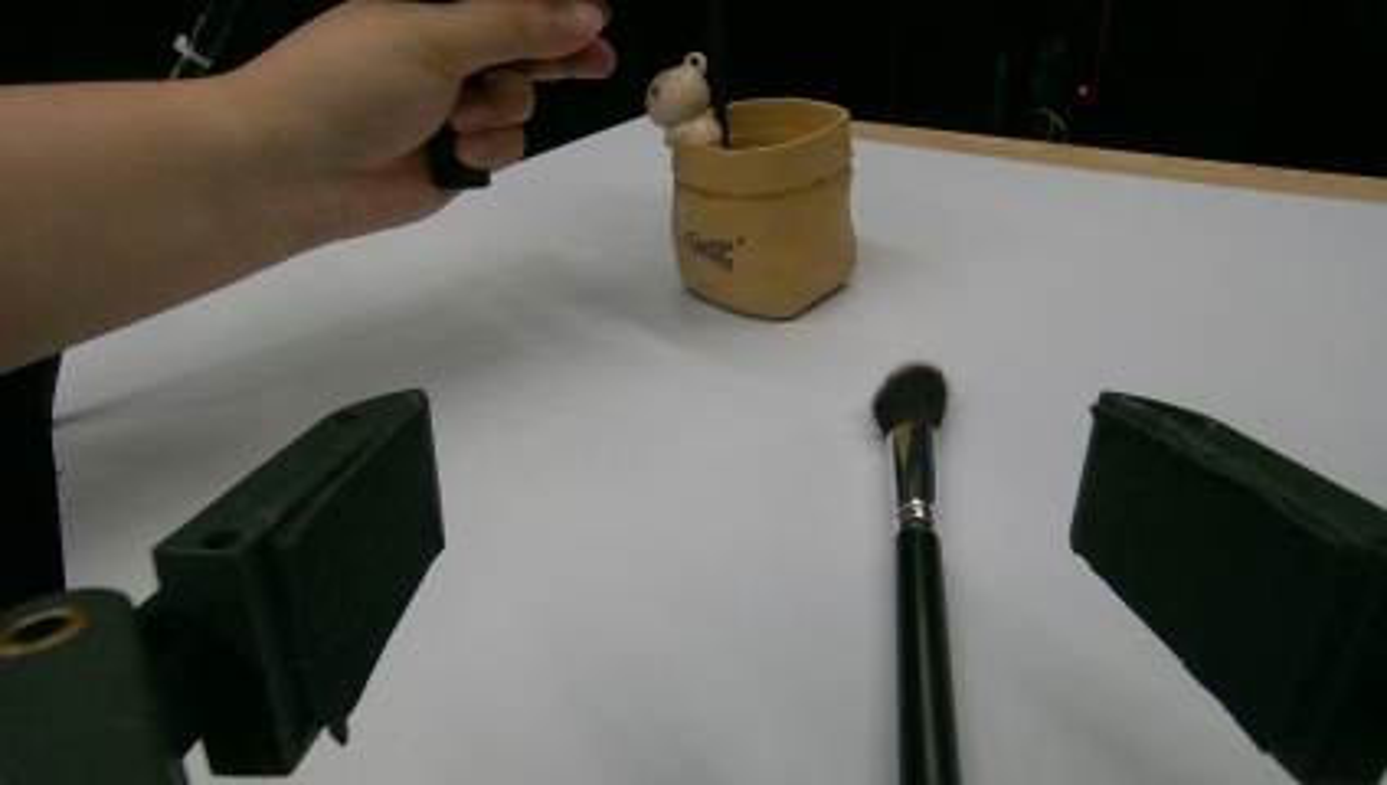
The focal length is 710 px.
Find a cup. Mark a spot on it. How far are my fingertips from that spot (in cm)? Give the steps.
Where the fingertips would meet: at (748, 433), depth ≈ 11.2 cm
Cup: at (763, 204), depth ≈ 28.3 cm
Ahead = object depth - fingertip depth = 28.3 - 11.2 = 17.1 cm
Right of the fingertips ≈ 2.0 cm
Down from the fingertips ≈ -8.1 cm
Distance = √(ahead² + right² + down²) = √(17.1² + 2.0² + (-8.1)²) = 19.0 cm
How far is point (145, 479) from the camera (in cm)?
28.1
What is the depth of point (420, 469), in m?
0.085
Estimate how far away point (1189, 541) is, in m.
0.078
